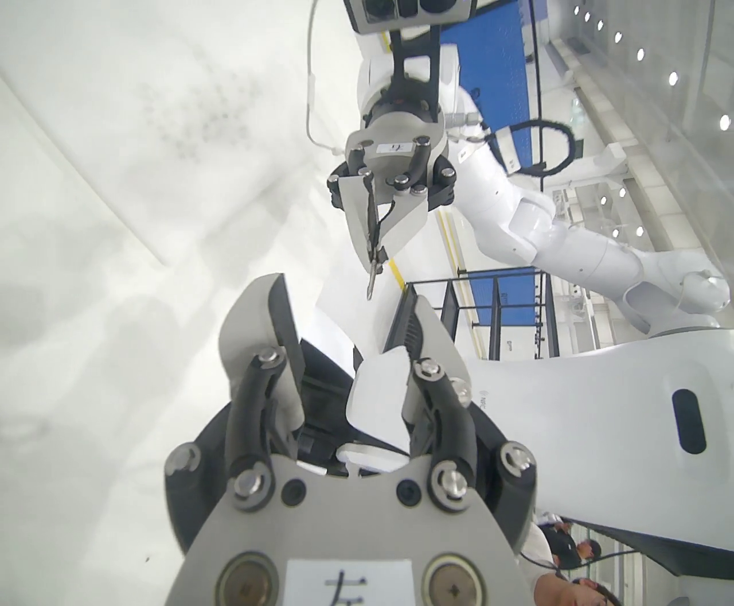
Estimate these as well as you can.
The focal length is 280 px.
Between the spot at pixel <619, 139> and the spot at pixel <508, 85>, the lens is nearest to the spot at pixel <508, 85>.
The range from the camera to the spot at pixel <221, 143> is 10.1 inches.
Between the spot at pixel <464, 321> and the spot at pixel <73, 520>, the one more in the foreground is the spot at pixel <73, 520>.
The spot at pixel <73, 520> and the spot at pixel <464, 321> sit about 194.8 inches from each other.
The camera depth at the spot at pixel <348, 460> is 20.7 inches.
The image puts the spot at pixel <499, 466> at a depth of 2.7 inches.
